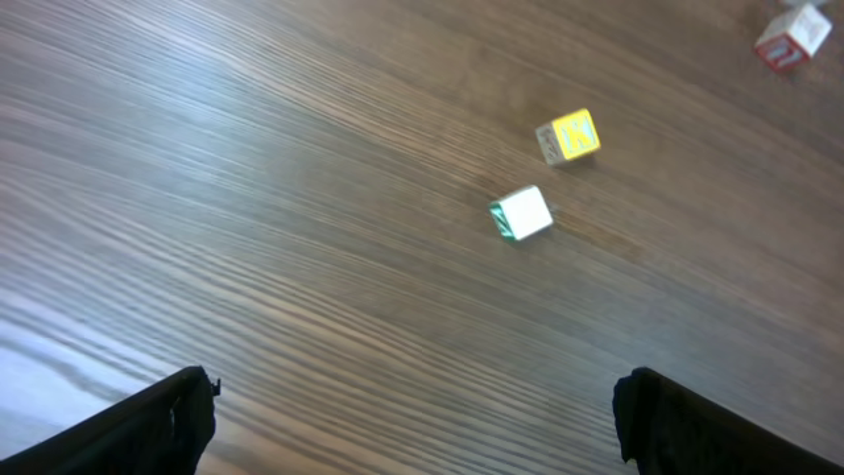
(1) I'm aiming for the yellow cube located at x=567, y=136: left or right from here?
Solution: Right.
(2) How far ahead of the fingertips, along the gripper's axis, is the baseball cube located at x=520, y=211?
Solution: 20.7 centimeters.
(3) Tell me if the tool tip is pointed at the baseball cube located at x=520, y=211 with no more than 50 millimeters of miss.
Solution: No.
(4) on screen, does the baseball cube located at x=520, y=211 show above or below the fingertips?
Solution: Above.
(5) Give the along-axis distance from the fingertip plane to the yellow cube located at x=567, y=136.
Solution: 23.6 centimeters.
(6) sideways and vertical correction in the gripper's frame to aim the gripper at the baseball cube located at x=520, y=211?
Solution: 6.8 centimeters right / 4.3 centimeters down.
